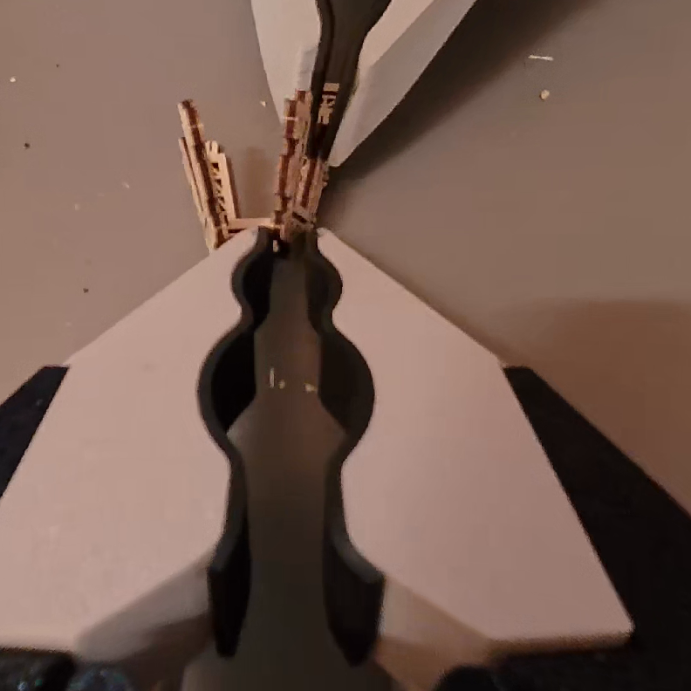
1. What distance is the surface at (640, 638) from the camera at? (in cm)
Maybe 6.8 centimetres.
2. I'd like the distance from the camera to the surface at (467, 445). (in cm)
Its depth is about 8.7 centimetres.
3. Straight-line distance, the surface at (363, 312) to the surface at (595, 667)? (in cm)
About 5.8 centimetres.
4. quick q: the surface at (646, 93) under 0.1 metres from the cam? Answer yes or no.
No.
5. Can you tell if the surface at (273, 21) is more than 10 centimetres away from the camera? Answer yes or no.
Yes.
